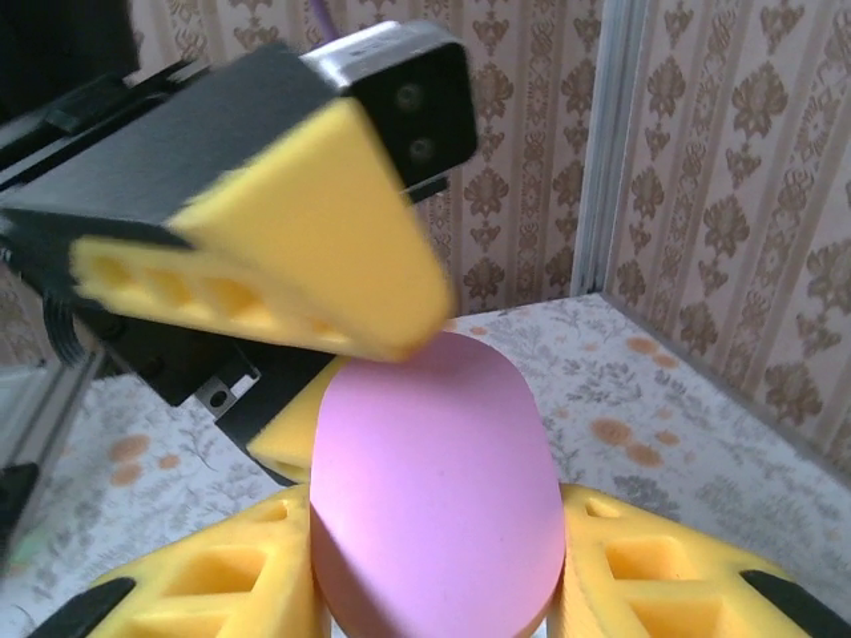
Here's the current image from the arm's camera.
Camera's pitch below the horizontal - 30 deg
